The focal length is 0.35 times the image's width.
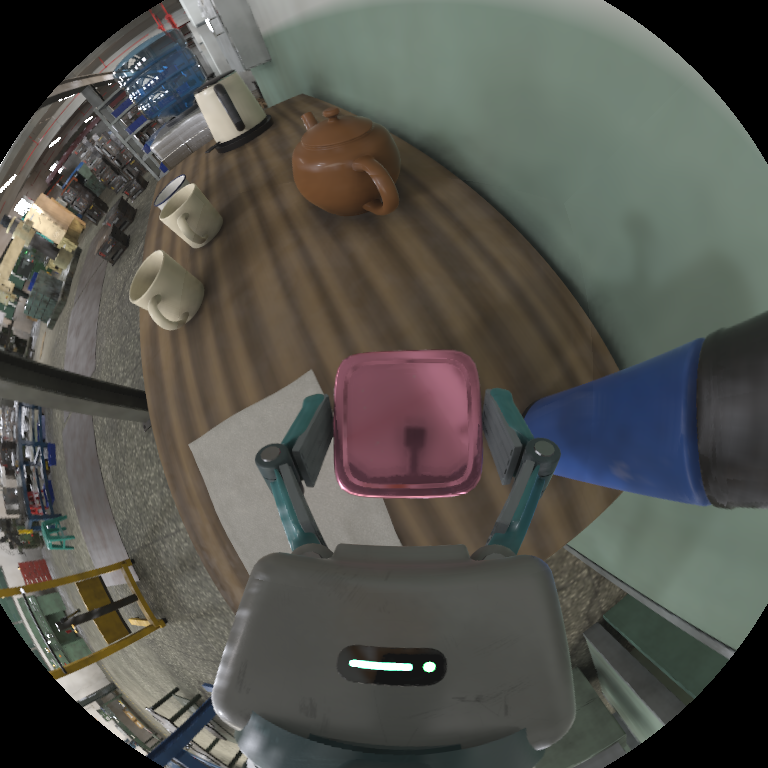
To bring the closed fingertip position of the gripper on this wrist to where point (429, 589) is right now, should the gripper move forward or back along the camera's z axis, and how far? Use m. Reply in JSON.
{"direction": "back", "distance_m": 0.094}

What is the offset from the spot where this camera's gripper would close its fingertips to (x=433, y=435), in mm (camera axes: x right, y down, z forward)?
(13, 8, -6)

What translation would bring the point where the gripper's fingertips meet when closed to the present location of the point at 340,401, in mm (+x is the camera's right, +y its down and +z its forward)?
(-34, -8, 2)

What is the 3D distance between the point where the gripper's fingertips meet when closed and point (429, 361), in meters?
0.031

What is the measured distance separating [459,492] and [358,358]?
3.40 inches

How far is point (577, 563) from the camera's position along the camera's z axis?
85.5cm

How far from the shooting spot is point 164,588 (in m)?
1.033

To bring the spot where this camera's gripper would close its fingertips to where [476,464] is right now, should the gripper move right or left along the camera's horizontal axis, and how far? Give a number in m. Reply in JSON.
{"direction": "right", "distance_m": 0.034}

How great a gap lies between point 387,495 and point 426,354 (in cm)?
7.4

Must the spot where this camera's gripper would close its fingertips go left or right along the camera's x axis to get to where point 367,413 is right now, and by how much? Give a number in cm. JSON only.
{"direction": "left", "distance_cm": 2.0}

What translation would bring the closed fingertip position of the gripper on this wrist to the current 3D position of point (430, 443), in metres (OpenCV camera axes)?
(0.011, 0.012, -0.007)

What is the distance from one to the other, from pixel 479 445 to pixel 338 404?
0.075 metres

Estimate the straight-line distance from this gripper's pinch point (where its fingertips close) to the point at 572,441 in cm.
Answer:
10.9

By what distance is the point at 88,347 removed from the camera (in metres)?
1.567

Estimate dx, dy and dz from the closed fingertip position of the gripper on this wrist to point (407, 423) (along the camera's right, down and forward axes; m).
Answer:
(0.000, 0.003, -0.004)

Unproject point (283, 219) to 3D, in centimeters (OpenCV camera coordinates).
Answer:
(-15.1, -24.8, 32.9)

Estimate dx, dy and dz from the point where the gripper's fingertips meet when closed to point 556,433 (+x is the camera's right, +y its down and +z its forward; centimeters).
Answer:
(10.9, 1.8, 2.3)

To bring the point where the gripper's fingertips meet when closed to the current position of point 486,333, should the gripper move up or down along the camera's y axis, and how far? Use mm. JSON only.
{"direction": "up", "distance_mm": 70}

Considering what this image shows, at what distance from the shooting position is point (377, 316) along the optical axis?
0.279m

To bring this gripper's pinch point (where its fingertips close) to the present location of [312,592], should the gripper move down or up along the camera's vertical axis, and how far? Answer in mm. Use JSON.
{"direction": "down", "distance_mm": 25}
